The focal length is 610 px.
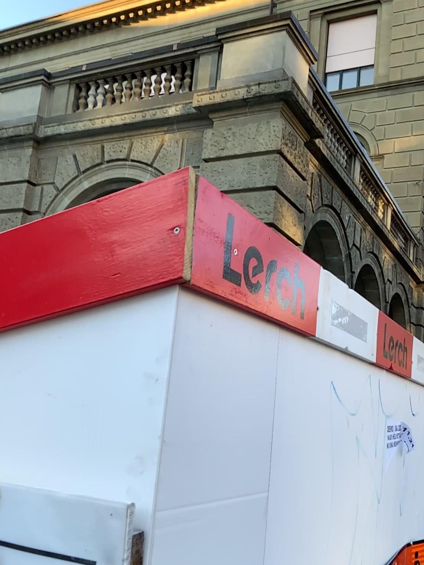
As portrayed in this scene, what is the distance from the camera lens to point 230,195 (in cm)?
160

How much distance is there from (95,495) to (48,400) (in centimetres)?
17

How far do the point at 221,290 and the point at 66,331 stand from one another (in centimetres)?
23

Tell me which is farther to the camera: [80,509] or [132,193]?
[132,193]

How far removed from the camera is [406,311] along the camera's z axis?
1884mm

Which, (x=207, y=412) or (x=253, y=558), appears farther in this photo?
(x=253, y=558)

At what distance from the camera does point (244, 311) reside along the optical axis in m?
0.97

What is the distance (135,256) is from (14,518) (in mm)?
369

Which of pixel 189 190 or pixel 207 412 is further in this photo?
pixel 207 412

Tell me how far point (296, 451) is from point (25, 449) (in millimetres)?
541

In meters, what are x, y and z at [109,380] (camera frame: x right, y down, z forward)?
(-0.14, 0.13, 0.81)

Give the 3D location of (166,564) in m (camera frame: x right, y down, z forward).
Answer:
(-0.06, 0.36, 0.77)

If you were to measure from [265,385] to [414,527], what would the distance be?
5.14 ft

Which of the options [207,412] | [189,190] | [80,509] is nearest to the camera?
[80,509]

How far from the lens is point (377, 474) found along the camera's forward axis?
5.64 feet

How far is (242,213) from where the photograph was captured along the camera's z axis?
3.04 feet

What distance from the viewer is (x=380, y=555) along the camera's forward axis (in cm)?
176

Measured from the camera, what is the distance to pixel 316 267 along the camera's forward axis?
49.3 inches

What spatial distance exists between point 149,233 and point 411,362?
158 centimetres

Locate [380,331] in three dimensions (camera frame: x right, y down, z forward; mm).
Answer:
(479, 139, 1730)

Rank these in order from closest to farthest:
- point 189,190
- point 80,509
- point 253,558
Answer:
point 80,509 < point 189,190 < point 253,558

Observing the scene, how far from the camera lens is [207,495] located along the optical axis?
0.86 meters

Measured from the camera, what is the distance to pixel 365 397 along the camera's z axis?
1.63 metres
